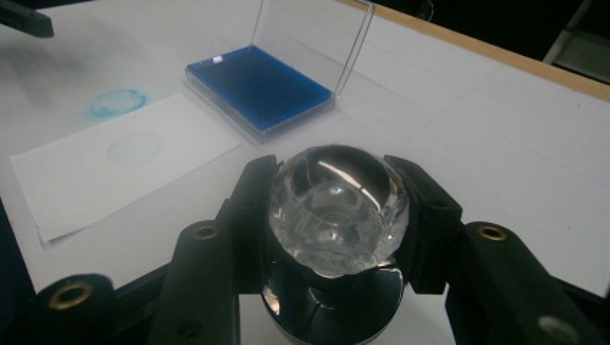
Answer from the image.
- the faceted crystal knob @ (340, 199) how wide
- about 3.6 cm
- how far is it the white paper @ (92, 171) to the faceted crystal knob @ (340, 199)
- about 22.9 cm
- Along the viewing direction, how far away is the white paper @ (92, 171)?
- about 23.6 cm
